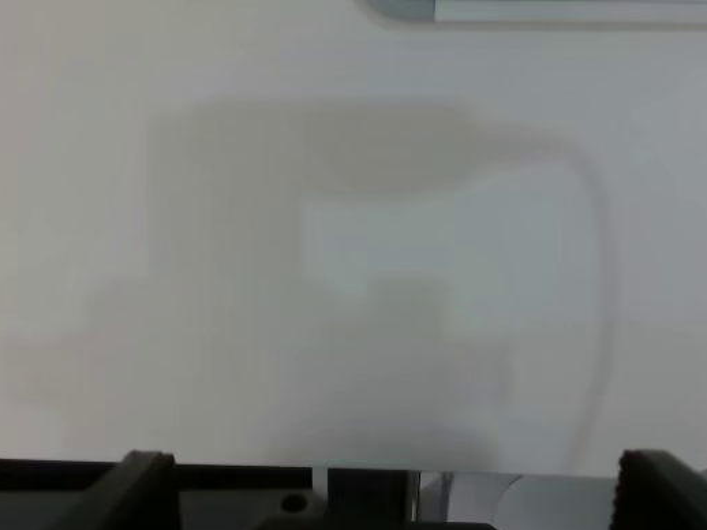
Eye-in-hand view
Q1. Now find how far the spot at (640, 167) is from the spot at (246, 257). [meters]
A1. 0.142

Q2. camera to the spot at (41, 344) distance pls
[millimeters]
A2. 323

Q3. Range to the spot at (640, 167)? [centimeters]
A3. 28.5

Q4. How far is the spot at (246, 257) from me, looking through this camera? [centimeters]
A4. 30.4

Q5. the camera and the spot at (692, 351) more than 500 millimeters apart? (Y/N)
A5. N

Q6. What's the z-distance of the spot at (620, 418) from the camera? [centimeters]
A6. 32.5

